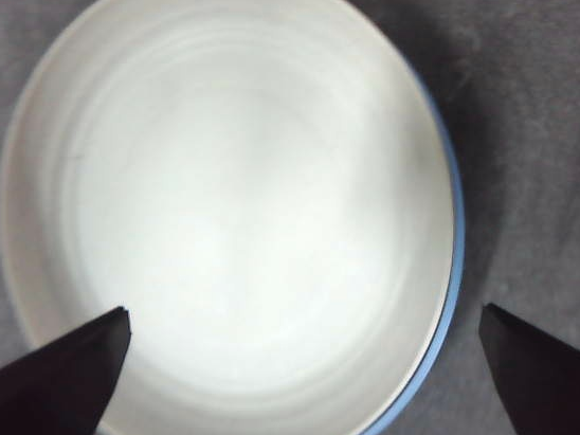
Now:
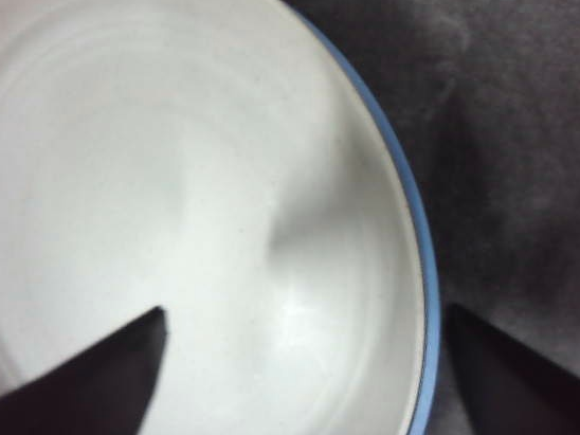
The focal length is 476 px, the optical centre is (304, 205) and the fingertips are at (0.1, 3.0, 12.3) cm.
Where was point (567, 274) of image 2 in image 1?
[551, 208]
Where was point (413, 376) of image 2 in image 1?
[443, 279]
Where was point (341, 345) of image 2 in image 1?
[384, 271]
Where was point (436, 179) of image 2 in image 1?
[456, 143]
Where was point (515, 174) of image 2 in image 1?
[513, 137]
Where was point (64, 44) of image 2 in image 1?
[174, 44]
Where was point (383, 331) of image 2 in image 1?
[418, 254]
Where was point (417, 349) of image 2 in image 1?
[447, 260]
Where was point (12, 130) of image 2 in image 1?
[118, 112]
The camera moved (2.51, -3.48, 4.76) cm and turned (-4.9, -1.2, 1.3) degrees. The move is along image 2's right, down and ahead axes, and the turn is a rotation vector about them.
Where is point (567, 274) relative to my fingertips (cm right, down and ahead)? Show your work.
Match in image 1: (551, 208)
Lens distortion: small
Corrected for the turn = (551, 208) rotated by (4.9, 1.2, -1.3) degrees = (564, 161)
Disparity in y = 161 − 274 = -113 px
Pixels from centre = 161 − 205 = -44 px
Depth = (focal length × move down − pixels from centre × move ahead) ÷ disparity = (476 × (-3.48) − (-44) × 4.76) ÷ (-113) = (-1656.48 − (-209.44)) ÷ (-113) = -1447.04 ÷ (-113) = 12.8 cm
Right of the camera = (x − centre x) × depth ÷ focal length = (567 − 304) × 12.8 ÷ 476 = 7.1 cm
Down from the camera = (y − centre y) × depth ÷ focal length = (274 − 205) × 12.8 ÷ 476 = 1.9 cm
From the fingertips = (right, down, depth) − fingertips = (7.1, 1.9, 12.8) − (0.1, 3.0, 12.3) = (7.0, -1.1, 0.5) cm
Between the fingers? no
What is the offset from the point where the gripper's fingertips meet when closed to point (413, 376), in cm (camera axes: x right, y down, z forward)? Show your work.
Match in image 1: (443, 279)
Lens distortion: small
Corrected for the turn = (443, 279) rotated by (4.9, 1.2, -1.3) degrees = (454, 235)
Disparity in y = 235 − 376 = -141 px
Pixels from centre = 235 − 205 = 30 px
Depth = (focal length × move down − pixels from centre × move ahead) ÷ disparity = (476 × (-3.48) − 30 × 4.76) ÷ (-141) = (-1656.48 − 142.8) ÷ (-141) = -1799.28 ÷ (-141) = 12.8 cm
Right of the camera = (x − centre x) × depth ÷ focal length = (413 − 304) × 12.8 ÷ 476 = 2.9 cm
Down from the camera = (y − centre y) × depth ÷ focal length = (376 − 205) × 12.8 ÷ 476 = 4.6 cm
From the fingertips = (right, down, depth) − fingertips = (2.9, 4.6, 12.8) − (0.1, 3.0, 12.3) = (2.8, 1.6, 0.5) cm
Between the fingers? maybe
